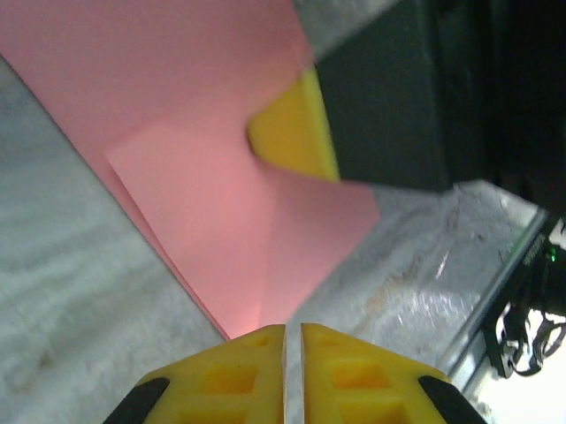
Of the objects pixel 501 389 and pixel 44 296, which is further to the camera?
pixel 501 389

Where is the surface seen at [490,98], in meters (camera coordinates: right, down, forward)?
(0.059, -0.033, 0.100)

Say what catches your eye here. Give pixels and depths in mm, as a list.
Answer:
- paper [204, 132]: 122 mm

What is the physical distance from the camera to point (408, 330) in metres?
0.21

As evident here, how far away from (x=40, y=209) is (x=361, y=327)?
5.98 inches

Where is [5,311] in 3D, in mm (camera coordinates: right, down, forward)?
(-76, 27, 93)

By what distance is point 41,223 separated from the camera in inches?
3.77

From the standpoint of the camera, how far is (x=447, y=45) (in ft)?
0.32

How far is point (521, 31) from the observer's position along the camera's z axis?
0.09 metres

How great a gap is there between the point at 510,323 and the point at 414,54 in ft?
0.91

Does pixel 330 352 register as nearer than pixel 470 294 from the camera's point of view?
Yes

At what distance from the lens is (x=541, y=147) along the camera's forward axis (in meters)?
0.09

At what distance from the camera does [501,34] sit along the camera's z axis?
0.301ft

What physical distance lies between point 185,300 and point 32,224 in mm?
53

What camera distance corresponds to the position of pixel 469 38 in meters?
0.10

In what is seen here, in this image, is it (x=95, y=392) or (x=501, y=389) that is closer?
(x=95, y=392)

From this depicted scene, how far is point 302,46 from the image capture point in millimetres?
144

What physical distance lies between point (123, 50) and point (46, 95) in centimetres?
2.6
